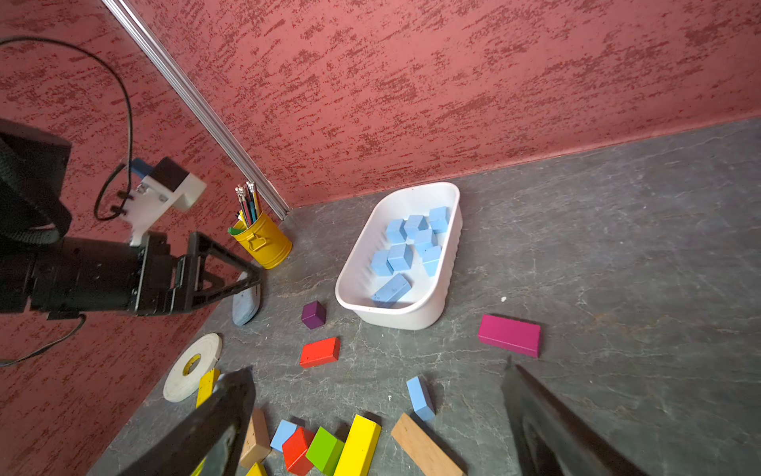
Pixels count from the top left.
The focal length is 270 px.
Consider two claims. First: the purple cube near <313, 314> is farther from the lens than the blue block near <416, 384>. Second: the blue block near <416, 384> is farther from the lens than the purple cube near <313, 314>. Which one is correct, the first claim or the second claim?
the first claim
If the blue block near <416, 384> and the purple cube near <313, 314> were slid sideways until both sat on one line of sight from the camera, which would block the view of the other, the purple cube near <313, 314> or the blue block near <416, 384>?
the blue block
